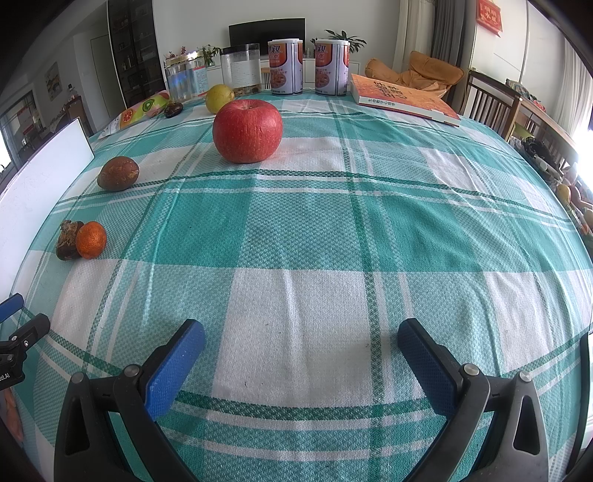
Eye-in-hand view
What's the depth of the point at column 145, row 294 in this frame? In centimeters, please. 11.9
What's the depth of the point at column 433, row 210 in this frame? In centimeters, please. 16.2
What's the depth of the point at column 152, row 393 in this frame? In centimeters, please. 5.3
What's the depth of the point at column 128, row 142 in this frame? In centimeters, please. 29.0
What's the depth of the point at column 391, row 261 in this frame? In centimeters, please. 13.4
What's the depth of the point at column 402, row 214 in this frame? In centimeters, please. 15.9
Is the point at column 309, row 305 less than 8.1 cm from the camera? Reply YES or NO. NO
